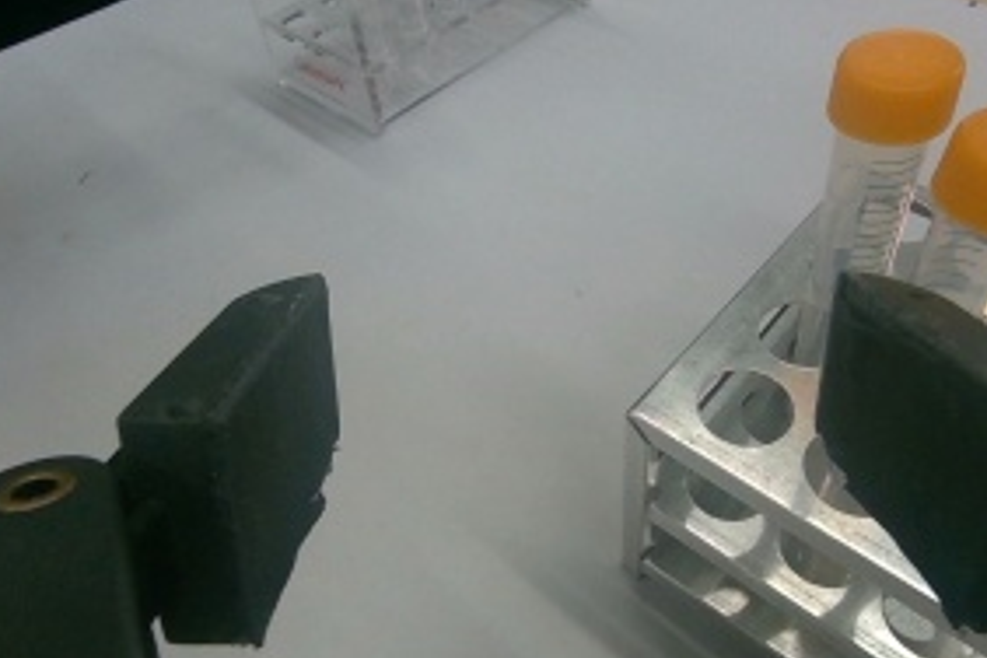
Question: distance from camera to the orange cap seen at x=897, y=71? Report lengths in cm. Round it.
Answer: 13 cm

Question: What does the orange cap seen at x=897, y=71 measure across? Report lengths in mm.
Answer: 19 mm

